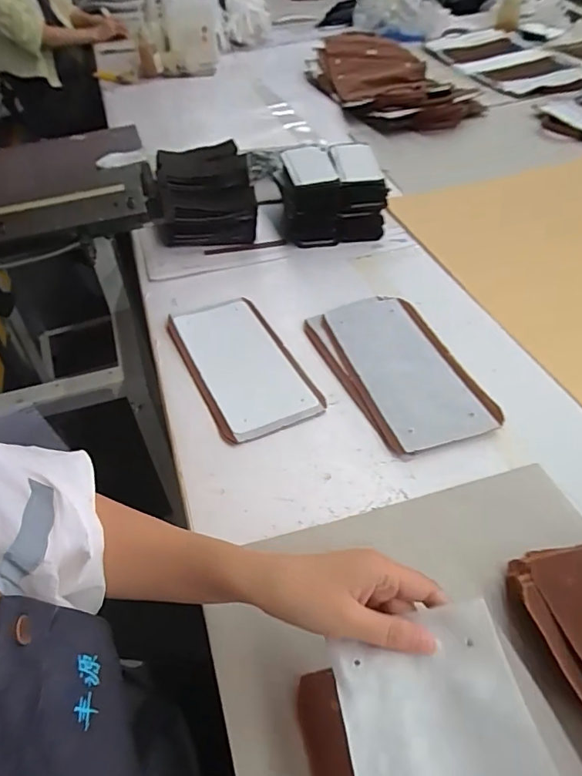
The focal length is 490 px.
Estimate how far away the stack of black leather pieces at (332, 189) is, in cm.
83.5
